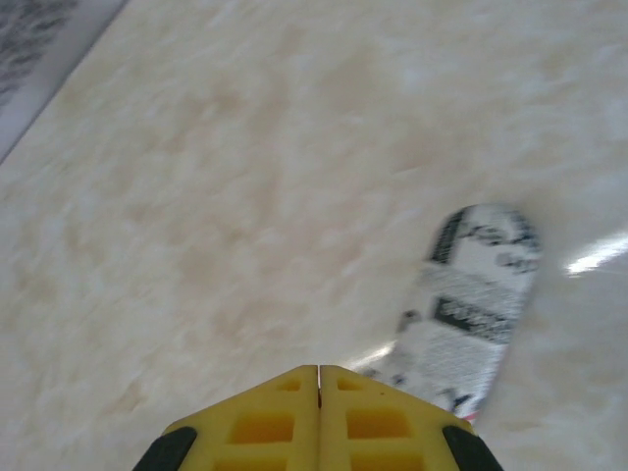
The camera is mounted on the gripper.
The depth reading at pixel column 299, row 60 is 34cm.
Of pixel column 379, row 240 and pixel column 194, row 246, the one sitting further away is pixel column 194, row 246.
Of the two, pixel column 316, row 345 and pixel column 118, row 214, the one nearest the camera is pixel column 316, row 345.
